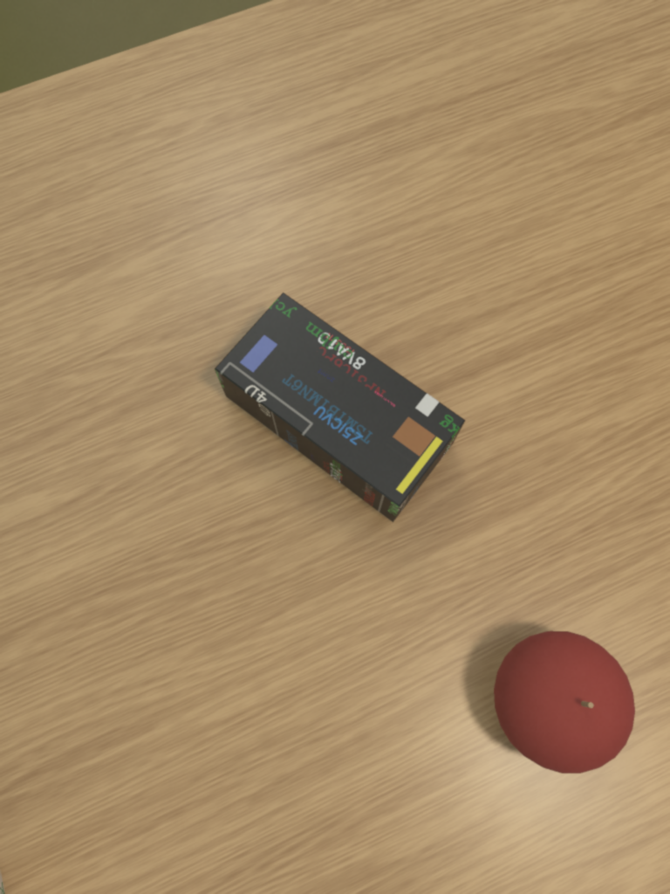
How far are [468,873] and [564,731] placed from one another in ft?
0.351

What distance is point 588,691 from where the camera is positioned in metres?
0.332

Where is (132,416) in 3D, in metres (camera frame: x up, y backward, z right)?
(0.020, -0.444, -0.133)

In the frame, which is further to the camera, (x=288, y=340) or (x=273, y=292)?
(x=273, y=292)

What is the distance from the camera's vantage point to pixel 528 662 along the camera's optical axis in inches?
13.69

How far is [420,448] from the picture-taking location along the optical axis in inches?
15.27

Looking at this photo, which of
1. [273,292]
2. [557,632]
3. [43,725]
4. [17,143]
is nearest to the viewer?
[557,632]

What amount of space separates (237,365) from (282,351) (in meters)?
0.028

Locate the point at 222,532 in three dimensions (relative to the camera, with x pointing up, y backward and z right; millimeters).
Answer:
(-53, -421, -70)

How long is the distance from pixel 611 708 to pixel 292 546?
195 millimetres

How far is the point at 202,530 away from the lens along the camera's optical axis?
42.2cm

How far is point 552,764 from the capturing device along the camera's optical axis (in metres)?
0.338

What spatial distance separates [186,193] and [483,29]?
0.899 feet

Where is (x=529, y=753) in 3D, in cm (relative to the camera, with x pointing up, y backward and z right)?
(-15.5, -34.3, 9.8)

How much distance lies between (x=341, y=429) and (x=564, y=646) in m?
0.166

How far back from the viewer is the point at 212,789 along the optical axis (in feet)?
1.242

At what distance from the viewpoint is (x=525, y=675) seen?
344 mm

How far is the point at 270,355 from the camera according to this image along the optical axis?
1.329 ft

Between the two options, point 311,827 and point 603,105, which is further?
point 603,105

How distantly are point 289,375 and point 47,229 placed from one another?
0.228 m

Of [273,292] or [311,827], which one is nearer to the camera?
[311,827]

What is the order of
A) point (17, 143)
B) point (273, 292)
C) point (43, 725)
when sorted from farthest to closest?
point (17, 143)
point (273, 292)
point (43, 725)

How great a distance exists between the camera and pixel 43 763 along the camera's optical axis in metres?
0.383
